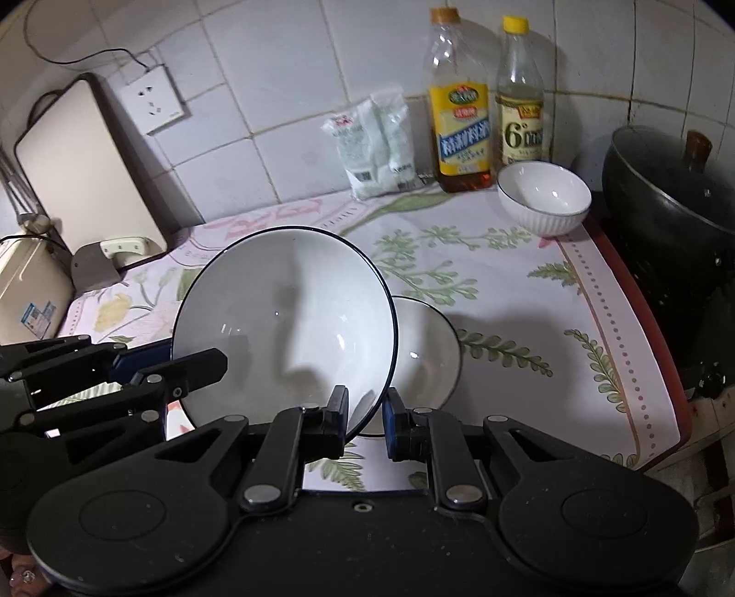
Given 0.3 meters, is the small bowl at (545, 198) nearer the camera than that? Nope.
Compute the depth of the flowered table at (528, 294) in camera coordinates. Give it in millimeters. 325 millimeters.
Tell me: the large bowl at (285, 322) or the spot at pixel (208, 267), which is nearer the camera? The spot at pixel (208, 267).
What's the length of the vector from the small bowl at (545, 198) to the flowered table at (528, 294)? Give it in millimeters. 152 millimeters.
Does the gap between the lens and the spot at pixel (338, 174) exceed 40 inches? Nope.
